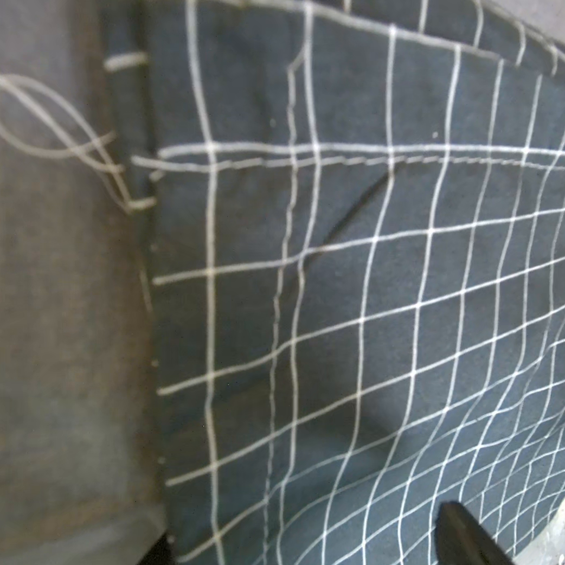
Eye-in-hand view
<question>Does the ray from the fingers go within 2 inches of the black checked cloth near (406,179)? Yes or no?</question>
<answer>no</answer>
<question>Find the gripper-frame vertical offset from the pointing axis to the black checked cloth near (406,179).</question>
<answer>up: 3.1 inches</answer>
